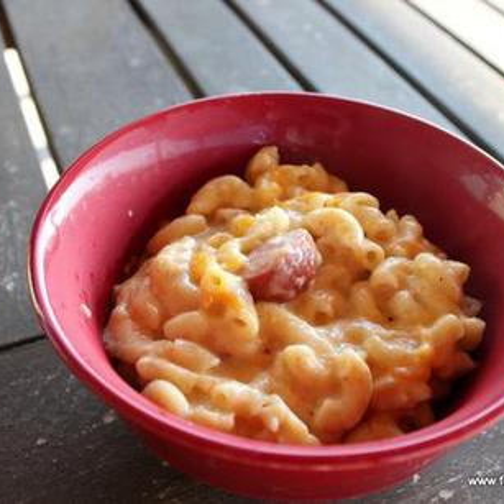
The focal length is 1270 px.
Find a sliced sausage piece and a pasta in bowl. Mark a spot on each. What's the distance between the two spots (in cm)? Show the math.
Sliced sausage piece: pixel (283, 266), depth ~ 37.7 cm
Pasta in bowl: pixel (299, 289), depth ~ 38.2 cm
Difference across the image ~ 0.9 cm
Depth difference = 38.2 - 37.7 = 0.5 cm
Total distance = sqrt(difference across the image**2 + depth difference**2) = sqrt(0.9**2 + 0.5**2) = 1.0 cm
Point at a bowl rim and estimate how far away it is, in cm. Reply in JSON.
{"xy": [258, 447], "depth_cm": 31.4}
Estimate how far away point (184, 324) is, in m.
0.371
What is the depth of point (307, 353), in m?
0.361
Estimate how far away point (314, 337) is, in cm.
37.0
